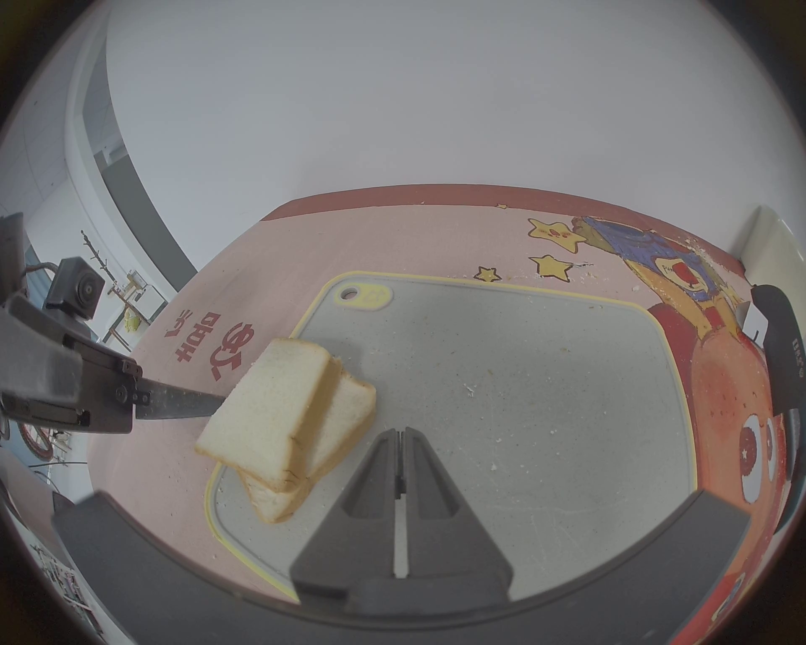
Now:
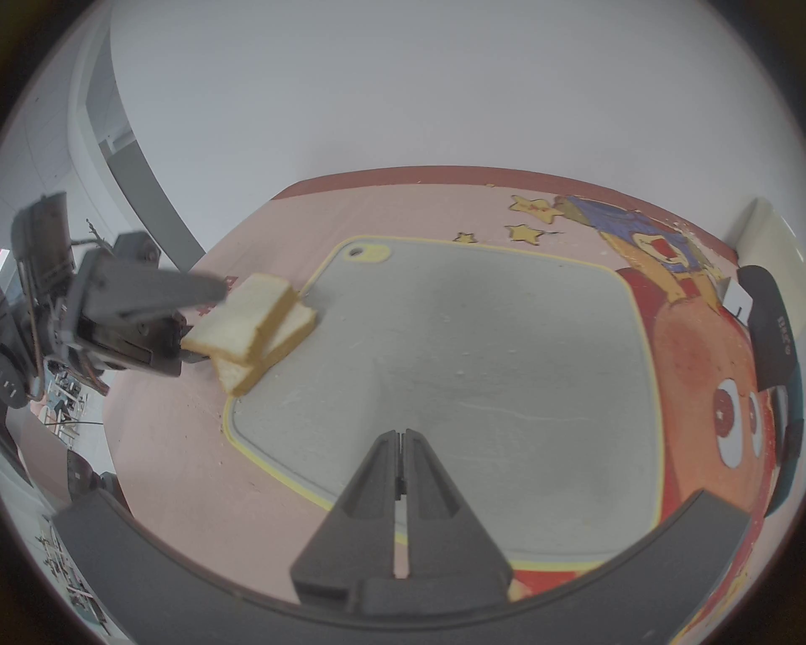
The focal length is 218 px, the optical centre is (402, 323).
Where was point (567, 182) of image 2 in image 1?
[580, 201]
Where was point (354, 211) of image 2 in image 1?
[352, 237]
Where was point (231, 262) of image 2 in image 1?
[214, 294]
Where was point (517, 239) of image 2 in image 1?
[546, 275]
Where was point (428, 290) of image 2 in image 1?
[454, 350]
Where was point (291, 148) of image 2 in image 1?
[283, 164]
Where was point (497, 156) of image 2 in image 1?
[506, 173]
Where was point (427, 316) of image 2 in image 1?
[456, 388]
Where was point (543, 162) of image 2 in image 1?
[554, 180]
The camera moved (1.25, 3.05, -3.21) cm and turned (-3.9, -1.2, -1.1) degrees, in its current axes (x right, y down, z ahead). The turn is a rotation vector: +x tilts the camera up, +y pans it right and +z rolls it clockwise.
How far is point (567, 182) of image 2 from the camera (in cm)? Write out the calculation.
Match in image 1: (580, 201)
Lens distortion: too large to triangulate
Depth ~ 25.6 cm
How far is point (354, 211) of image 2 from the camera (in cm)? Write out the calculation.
Match in image 1: (352, 237)
Lens distortion: too large to triangulate
Depth ~ 25.9 cm
